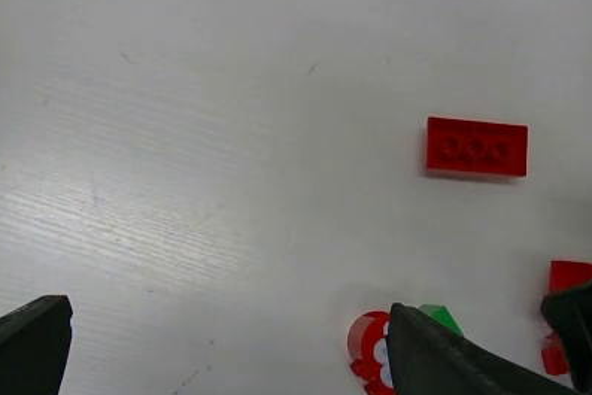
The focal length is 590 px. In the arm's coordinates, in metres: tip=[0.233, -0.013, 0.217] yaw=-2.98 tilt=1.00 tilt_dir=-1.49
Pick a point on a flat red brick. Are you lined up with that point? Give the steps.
Flat red brick: pixel (476, 146)
Where the gripper would land, going straight down: (202, 313)
Offset right in the image: about 0.166 m
Offset up in the image: about 0.102 m
Image right, in the arm's axes = (cos(yaw), sin(yaw)) = (cos(-2.98), sin(-2.98)) = (-0.987, -0.161)
Image up, in the arm's axes = (-sin(yaw), cos(yaw)) = (0.161, -0.987)
Move = offset right * image right + offset up * image up = 0.166 * (-0.987, -0.161) + 0.102 * (0.161, -0.987) = (-0.147, -0.127) m
Goal = tip + move = (0.233, -0.013) + (-0.147, -0.127) = (0.086, -0.140) m
Distance to move = sqrt((-0.147)^2 + (-0.127)^2) = 0.194 m
Lined up (within 0.02 m)? 0.194 >= 0.02, so no
